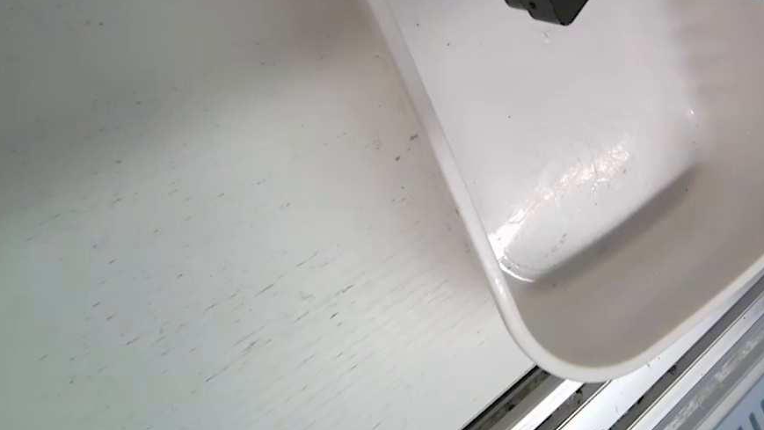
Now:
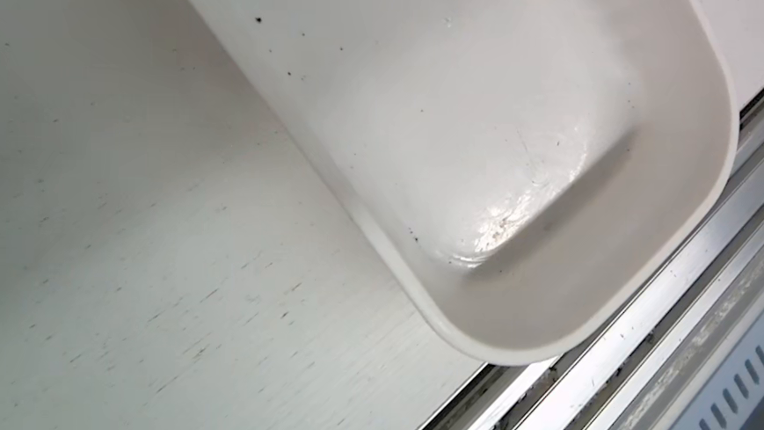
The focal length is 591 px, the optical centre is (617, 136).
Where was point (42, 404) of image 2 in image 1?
[96, 384]
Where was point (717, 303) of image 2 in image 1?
[741, 341]
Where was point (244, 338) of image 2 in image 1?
[294, 334]
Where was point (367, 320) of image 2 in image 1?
[411, 327]
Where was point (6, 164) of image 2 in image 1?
[88, 142]
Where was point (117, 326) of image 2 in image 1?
[175, 312]
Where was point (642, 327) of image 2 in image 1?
[668, 358]
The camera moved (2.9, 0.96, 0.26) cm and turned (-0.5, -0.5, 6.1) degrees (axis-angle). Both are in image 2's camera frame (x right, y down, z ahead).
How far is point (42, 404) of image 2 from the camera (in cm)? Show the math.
Same point in image 1: (96, 384)
Lens distortion: small, but non-square pixels can throw off triangulation
Depth by eye ≈ 19.8 cm
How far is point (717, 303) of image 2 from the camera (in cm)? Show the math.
Same point in image 1: (741, 341)
Lens distortion: small, but non-square pixels can throw off triangulation
Depth by eye ≈ 35.0 cm
